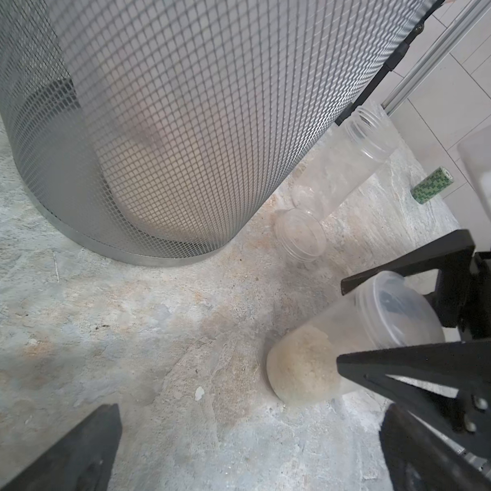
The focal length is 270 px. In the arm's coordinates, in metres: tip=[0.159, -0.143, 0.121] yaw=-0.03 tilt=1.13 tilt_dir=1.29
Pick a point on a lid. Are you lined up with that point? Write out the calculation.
Lid: at (297, 227)
Spot straight below the gripper: (167, 434)
Offset right in the picture ≈ 0.124 m
Offset up in the picture ≈ 0.208 m
Picture right, in the arm's axes = (cos(yaw), sin(yaw)) = (cos(-0.03), sin(-0.03)) = (1.000, -0.030)
Picture up, in the arm's axes = (-sin(yaw), cos(yaw)) = (0.030, 1.000)
Move = offset right × picture right + offset up × picture up = 0.124 × (1.000, -0.030) + 0.208 × (0.030, 1.000) = (0.130, 0.204) m
New position = tip + move = (0.159, -0.143) + (0.130, 0.204) = (0.289, 0.061) m
Distance to move = √(0.130² + 0.204²) = 0.242 m
Lined up (within 0.02 m)? 0.242 ≥ 0.02, so no
